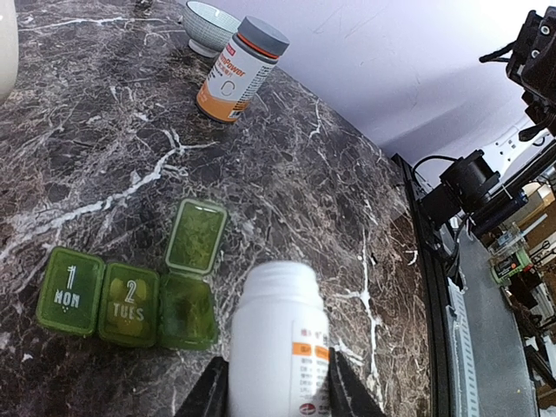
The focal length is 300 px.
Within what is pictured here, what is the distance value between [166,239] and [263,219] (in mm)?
92

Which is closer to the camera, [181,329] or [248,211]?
[181,329]

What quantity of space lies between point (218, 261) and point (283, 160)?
168 mm

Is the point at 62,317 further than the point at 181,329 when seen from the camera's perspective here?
No

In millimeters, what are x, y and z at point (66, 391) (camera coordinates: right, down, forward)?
(-96, 85, 99)

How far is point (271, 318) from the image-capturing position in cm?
8.2

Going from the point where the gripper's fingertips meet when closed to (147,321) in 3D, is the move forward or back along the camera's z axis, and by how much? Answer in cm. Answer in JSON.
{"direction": "forward", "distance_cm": 3.3}

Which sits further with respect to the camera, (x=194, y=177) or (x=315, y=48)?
(x=315, y=48)

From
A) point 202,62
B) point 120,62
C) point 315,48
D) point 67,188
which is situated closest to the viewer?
point 67,188

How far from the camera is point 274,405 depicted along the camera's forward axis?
6.5 centimetres

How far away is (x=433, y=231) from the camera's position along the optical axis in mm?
456

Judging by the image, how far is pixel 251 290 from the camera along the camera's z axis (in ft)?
0.303

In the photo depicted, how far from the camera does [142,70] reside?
11.18 inches

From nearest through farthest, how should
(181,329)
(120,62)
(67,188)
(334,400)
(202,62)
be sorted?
(334,400) < (181,329) < (67,188) < (120,62) < (202,62)

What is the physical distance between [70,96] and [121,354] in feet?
0.684

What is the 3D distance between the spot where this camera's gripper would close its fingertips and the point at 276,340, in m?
0.024

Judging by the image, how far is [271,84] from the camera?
46.3cm

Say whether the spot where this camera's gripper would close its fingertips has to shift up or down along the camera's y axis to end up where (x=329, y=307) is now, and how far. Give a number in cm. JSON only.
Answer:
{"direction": "down", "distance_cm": 2.6}

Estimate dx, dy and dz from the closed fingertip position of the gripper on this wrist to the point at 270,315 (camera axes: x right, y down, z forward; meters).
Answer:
(-0.003, -0.024, -0.010)

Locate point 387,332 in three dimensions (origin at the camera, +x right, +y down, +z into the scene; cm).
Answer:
(11.1, 11.7, 25.5)

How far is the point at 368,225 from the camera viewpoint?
357 mm

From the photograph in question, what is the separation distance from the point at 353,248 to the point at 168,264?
8.22 inches

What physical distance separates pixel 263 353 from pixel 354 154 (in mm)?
446

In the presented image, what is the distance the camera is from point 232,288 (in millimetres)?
193

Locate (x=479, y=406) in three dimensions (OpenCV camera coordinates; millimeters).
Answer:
(271, 256, 262)

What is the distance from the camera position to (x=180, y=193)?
0.713 ft

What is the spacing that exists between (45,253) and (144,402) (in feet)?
0.314
